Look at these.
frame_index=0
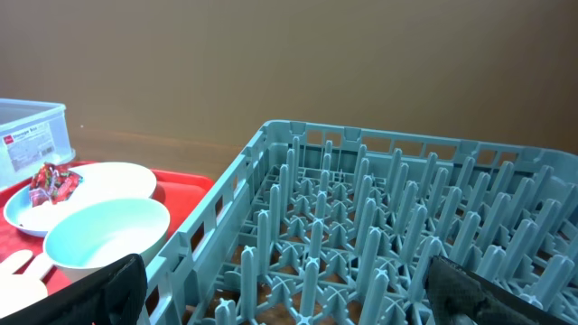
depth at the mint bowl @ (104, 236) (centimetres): 35.4
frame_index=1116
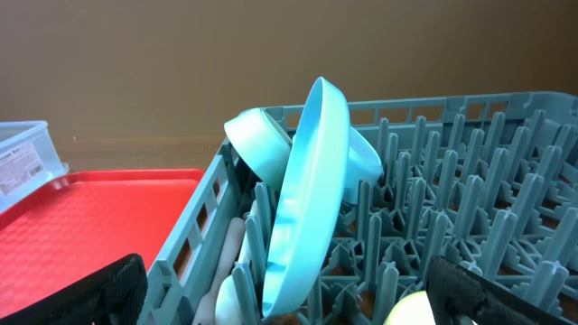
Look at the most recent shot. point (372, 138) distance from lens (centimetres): 43.7
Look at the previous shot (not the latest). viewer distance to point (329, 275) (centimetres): 32.5
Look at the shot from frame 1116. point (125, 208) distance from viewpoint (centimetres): 43.6
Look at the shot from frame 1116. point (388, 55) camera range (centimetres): 53.4
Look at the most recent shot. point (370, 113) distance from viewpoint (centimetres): 45.9
